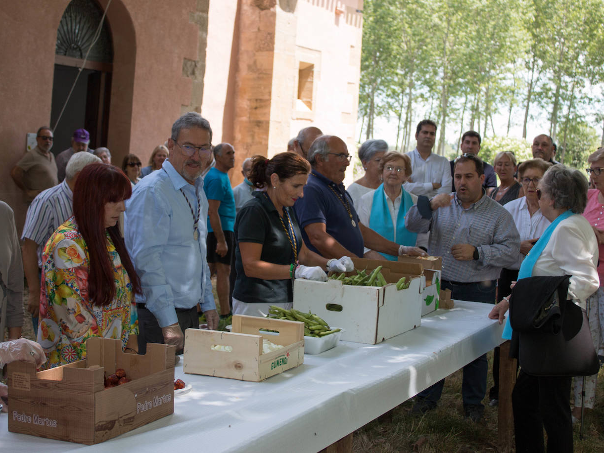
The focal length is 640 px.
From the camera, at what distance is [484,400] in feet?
17.3

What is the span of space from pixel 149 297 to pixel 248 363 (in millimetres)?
807

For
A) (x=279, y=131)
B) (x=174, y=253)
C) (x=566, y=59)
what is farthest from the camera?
(x=566, y=59)

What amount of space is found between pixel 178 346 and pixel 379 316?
3.19ft

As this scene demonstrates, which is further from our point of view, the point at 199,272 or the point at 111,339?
the point at 199,272

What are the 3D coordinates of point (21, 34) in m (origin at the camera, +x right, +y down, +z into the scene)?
(-3.22, -2.20, 7.31)

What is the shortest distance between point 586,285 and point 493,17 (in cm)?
3501

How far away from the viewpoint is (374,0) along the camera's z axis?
38110 millimetres

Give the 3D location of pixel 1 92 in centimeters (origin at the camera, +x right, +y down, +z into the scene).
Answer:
(-341, -152, 721)

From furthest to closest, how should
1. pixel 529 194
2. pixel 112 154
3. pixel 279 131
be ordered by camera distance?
pixel 279 131 > pixel 112 154 > pixel 529 194

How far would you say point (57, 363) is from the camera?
267 centimetres

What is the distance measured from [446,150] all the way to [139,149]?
150 ft

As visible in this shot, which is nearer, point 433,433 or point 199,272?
point 199,272

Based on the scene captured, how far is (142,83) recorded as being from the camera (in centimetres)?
898

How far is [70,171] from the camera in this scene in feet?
12.7

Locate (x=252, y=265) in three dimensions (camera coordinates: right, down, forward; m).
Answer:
(-0.26, 0.20, 3.33)

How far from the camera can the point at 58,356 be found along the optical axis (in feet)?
8.83

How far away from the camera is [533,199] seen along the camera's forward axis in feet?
17.9

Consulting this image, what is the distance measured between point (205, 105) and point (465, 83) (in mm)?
27239

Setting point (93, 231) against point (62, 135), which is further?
point (62, 135)

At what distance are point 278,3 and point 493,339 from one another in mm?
10647

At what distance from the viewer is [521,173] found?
555 centimetres

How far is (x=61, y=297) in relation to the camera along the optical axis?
2.60 metres
